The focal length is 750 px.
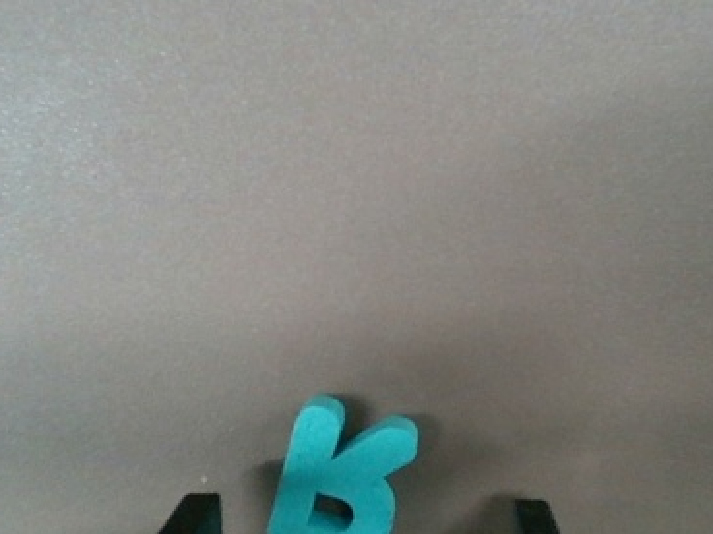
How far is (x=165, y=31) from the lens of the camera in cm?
15.0

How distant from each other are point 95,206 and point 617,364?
0.369ft

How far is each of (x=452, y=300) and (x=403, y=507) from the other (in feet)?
0.156

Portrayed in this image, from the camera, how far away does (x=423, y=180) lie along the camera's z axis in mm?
150

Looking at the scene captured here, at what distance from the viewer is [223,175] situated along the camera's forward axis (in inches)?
6.07

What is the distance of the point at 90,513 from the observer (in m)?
0.172

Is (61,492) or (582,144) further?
(61,492)

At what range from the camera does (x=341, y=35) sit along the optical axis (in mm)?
147

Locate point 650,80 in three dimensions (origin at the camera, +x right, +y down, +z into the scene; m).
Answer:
(0.057, -0.036, 0.141)

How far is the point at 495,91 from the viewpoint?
145 mm

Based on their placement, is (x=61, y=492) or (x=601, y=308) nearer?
(x=601, y=308)

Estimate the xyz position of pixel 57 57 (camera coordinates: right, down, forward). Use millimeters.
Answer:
(-59, -42, 154)

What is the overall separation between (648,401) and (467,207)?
2.19 inches

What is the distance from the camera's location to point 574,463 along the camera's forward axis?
6.17 inches

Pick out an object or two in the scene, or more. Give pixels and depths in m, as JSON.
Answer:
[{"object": "teal letter", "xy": [343, 482], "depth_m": 0.153}]

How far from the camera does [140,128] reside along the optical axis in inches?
6.08

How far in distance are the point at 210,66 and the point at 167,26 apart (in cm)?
1.1
